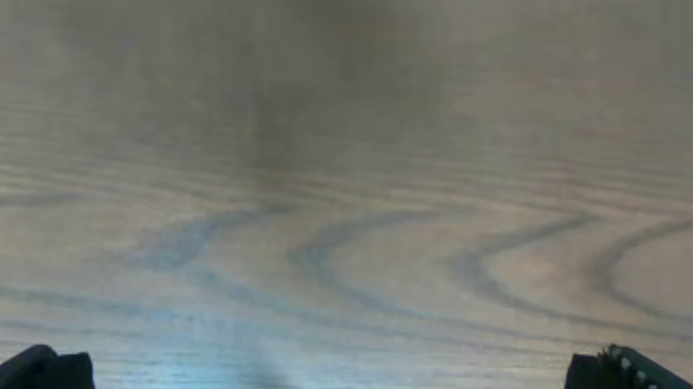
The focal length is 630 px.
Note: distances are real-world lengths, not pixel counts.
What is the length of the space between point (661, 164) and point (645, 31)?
10.6cm

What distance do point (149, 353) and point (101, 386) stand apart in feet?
0.114

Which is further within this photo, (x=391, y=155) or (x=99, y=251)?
(x=391, y=155)

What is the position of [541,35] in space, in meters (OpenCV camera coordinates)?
(0.148, -0.121, 0.472)

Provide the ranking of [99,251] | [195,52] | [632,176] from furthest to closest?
[632,176] → [195,52] → [99,251]

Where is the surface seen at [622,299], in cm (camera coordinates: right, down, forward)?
(19.4, 7.3, 44.7)

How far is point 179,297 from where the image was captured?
409mm

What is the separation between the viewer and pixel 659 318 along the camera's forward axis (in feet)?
1.471

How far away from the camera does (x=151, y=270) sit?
409mm

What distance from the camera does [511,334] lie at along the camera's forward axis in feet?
1.422

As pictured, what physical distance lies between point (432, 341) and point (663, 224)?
193mm

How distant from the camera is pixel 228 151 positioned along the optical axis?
427 millimetres

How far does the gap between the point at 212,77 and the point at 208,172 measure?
0.221 feet

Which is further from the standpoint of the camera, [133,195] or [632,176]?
[632,176]

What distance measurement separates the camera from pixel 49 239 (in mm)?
404

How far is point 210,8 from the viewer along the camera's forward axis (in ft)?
1.448

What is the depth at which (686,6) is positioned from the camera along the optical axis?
19.37 inches

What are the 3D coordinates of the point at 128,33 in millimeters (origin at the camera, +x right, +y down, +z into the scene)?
(-154, -113, 431)

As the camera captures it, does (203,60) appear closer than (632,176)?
Yes

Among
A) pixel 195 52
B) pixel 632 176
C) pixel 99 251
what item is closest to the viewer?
pixel 99 251

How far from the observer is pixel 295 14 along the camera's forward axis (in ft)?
1.472

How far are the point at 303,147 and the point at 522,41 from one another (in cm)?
18.6

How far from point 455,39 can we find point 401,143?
91 mm
